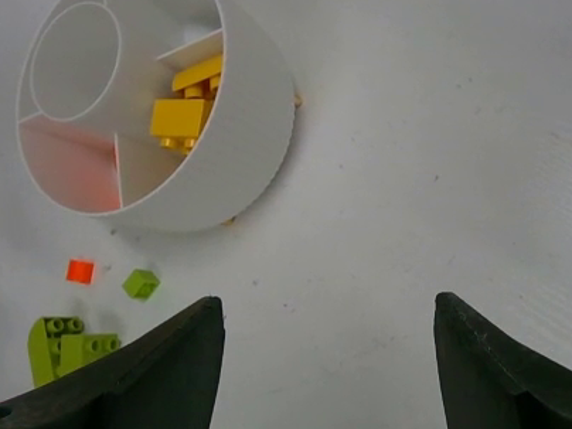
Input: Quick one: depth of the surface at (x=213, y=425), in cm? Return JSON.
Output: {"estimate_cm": 35.8}
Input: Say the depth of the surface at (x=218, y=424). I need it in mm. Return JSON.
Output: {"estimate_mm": 357}
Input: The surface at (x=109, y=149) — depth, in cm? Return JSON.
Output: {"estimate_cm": 38.1}
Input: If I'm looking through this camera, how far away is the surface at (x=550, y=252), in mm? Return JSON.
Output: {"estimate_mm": 274}
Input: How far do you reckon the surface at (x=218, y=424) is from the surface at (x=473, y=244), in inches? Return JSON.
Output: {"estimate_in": 7.7}
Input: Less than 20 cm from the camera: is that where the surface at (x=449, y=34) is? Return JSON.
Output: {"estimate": false}
